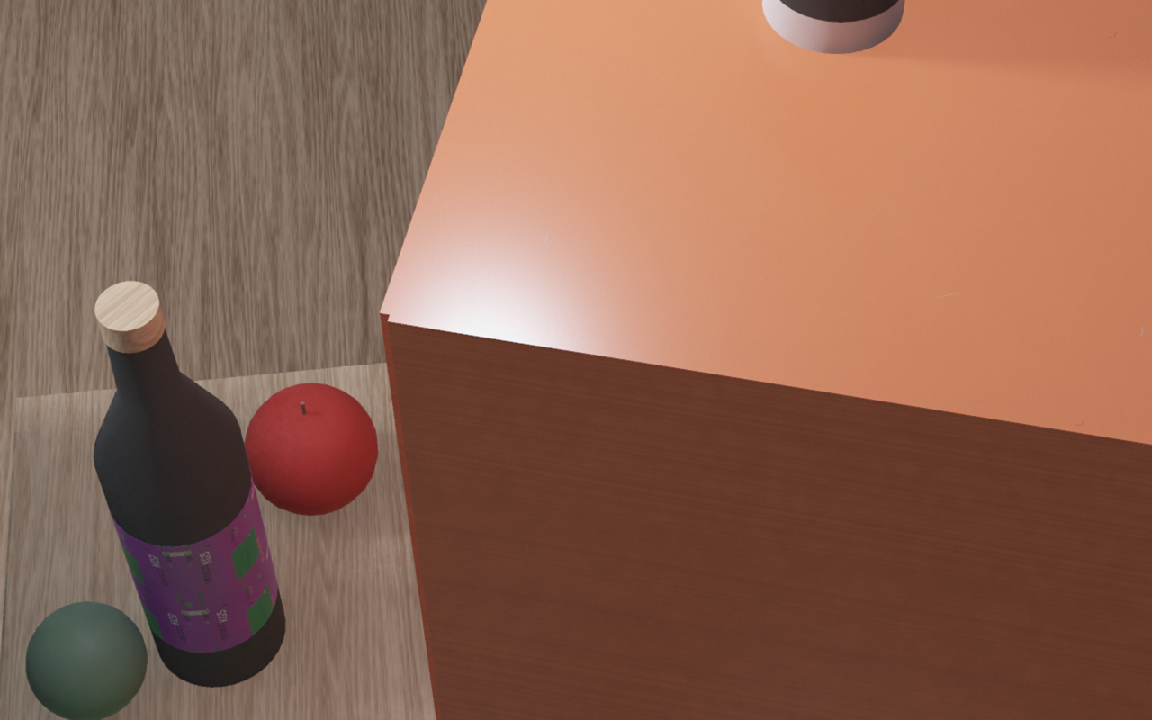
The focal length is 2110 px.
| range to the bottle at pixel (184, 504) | 41.7 inches. |
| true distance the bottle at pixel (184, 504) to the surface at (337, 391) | 8.3 inches. |
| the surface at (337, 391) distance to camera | 49.4 inches. |
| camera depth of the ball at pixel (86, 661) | 45.1 inches. |
